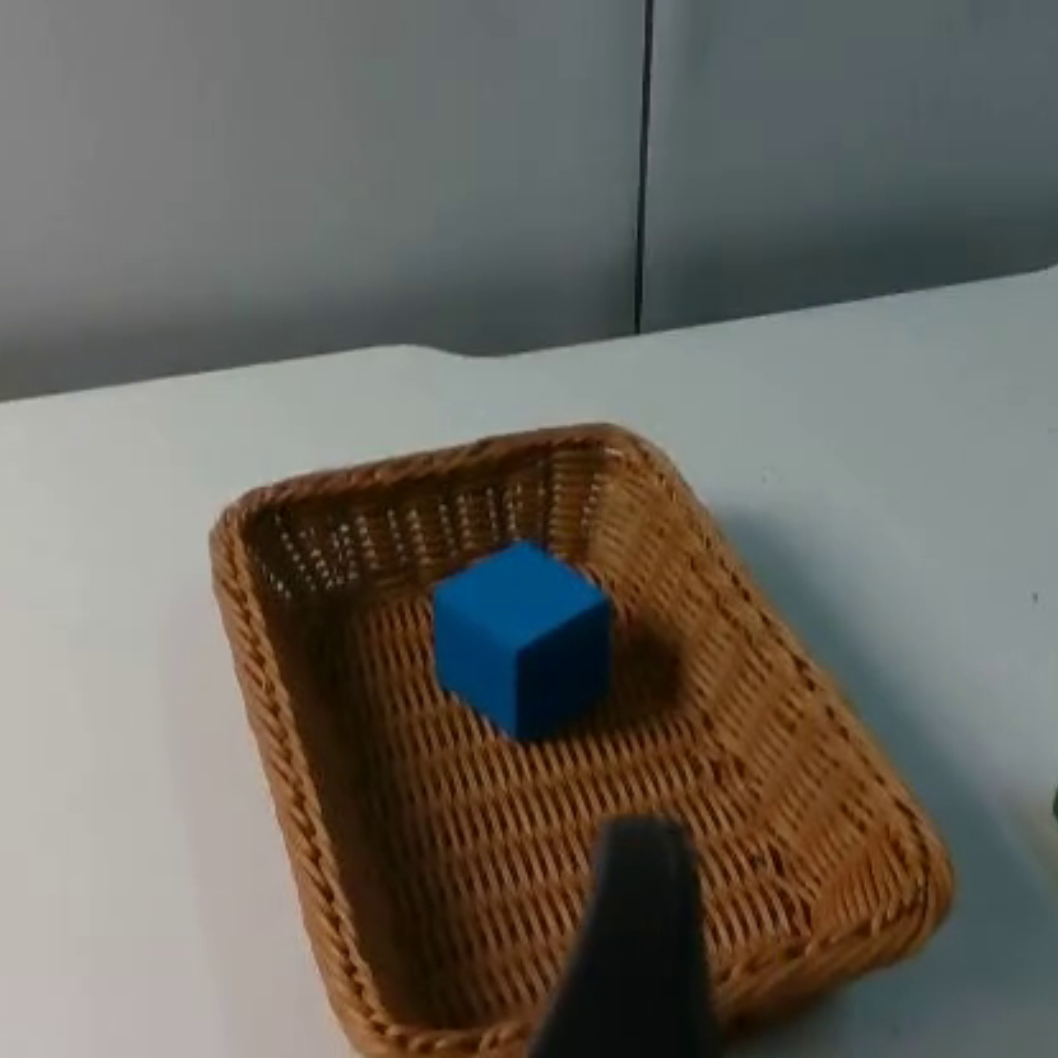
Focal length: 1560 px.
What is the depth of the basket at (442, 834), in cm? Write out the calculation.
Actual size ≈ 19.8 cm
Opposite edges: (279, 818), (820, 669)
Size in the image = √((820 − 279)² + (818 − 669)²) = 561 px
Depth = focal length × actual size ÷ size in the image = 1560 × 19.8 ÷ 561 = 55.1 cm
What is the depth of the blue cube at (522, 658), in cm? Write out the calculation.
Actual size ≈ 7.7 cm
Opposite edges: (522, 544), (522, 738)
Size in the image = 738 − 544 = 194 px
Depth = focal length × actual size ÷ size in the image = 1560 × 7.7 ÷ 194 = 61.9 cm
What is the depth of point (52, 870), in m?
0.58
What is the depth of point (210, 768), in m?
0.62
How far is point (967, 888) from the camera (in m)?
0.57
